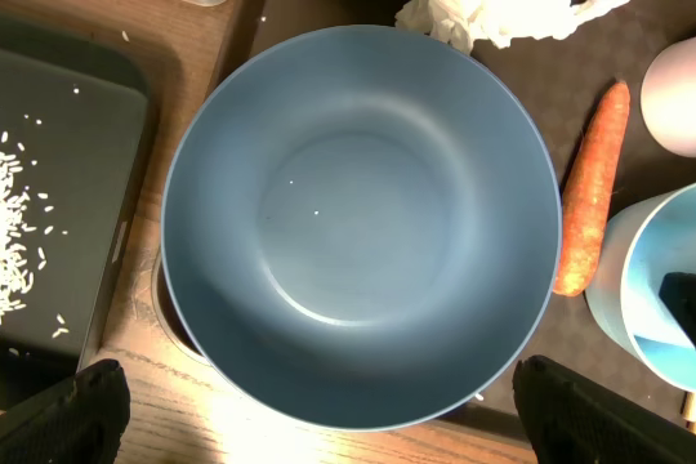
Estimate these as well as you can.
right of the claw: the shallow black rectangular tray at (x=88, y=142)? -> Nope.
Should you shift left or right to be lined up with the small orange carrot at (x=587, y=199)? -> Right.
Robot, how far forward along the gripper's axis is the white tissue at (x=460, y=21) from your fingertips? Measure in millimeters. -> 194 millimetres.
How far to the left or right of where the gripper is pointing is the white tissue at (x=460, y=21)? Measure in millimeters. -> 81 millimetres right.
